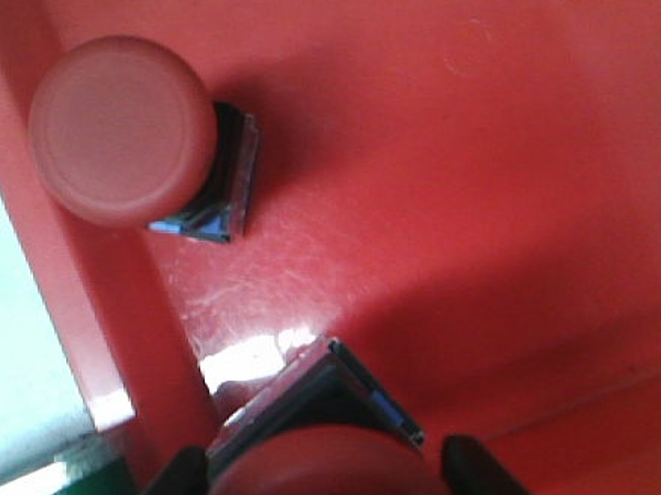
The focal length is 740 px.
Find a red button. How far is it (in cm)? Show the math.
Pixel: (121, 115)
Edge pixels: (93, 41), (153, 219)
Span in the image = √((153 − 93)² + (219 − 41)²) = 188 px
Actual span ≈ 3.6 cm
Depth = focal length × actual span ÷ span in the image = 740 × 3.6 ÷ 188 = 14.2 cm
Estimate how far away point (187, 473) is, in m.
0.10
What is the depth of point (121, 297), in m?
0.21
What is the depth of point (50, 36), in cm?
22.1
